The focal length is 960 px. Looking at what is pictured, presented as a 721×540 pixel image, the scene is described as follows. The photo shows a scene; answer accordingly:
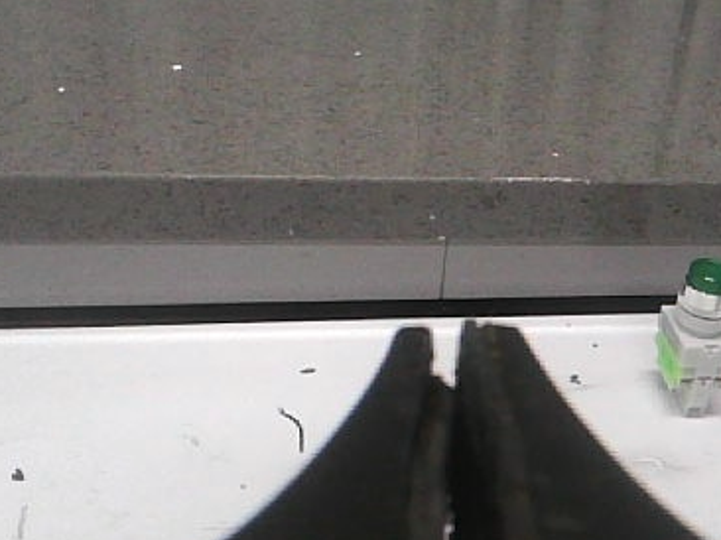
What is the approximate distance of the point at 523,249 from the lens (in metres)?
0.550

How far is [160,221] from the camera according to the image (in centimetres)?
53.0

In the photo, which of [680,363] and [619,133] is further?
[619,133]

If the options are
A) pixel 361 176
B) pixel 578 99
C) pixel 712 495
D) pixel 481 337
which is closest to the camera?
pixel 481 337

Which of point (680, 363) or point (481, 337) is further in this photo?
point (680, 363)

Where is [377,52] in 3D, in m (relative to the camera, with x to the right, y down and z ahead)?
(0.011, -0.156, 0.684)

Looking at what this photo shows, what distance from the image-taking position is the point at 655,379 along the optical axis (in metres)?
0.533

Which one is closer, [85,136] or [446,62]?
[85,136]

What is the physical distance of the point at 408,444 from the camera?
9.1 centimetres

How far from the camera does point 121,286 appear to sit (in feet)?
1.838

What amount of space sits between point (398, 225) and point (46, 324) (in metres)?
0.202

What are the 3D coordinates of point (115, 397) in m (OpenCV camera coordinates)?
(-0.123, 0.063, 0.515)

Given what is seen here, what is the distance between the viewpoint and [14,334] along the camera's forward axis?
0.557m

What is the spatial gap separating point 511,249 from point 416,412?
0.463 m

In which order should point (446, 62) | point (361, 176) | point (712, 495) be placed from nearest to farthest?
1. point (712, 495)
2. point (361, 176)
3. point (446, 62)

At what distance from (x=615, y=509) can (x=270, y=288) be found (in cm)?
49.7

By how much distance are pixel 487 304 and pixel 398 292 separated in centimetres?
5.5

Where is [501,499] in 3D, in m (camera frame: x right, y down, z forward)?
(0.012, 0.020, 0.084)

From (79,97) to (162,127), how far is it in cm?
6.5

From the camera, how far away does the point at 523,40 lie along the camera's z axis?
28.48 inches

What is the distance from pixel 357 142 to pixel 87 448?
0.213m

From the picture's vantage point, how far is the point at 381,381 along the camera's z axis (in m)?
0.108

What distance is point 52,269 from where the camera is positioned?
1.807ft
